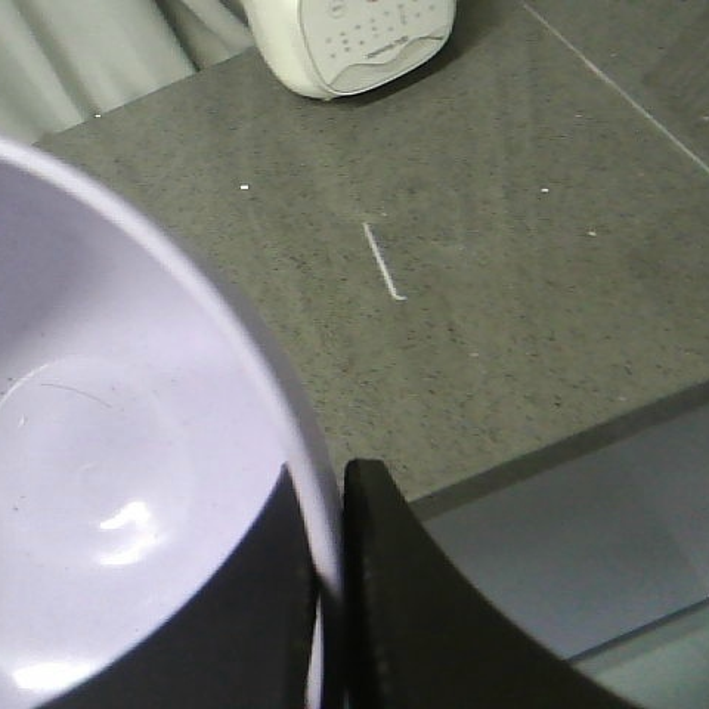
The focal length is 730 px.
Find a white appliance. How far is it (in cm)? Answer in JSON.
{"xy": [328, 48], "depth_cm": 70.6}
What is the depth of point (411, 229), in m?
0.644
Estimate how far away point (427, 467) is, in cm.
49.9
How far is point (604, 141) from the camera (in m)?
0.646
